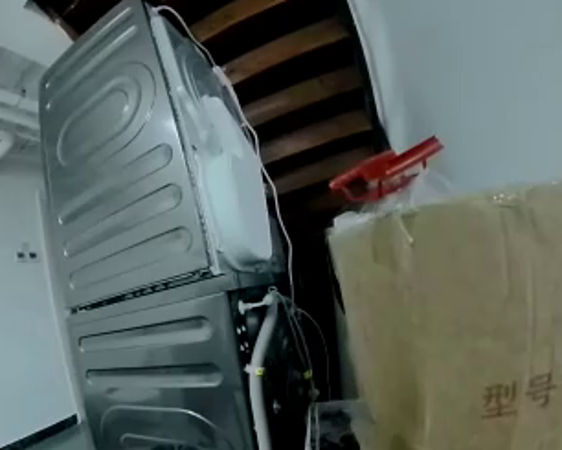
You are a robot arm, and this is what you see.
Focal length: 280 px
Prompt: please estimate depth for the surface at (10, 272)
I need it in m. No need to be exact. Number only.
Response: 1.38

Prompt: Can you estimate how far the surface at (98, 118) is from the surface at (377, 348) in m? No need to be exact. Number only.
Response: 0.75

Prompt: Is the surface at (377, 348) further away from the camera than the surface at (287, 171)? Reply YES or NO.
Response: NO

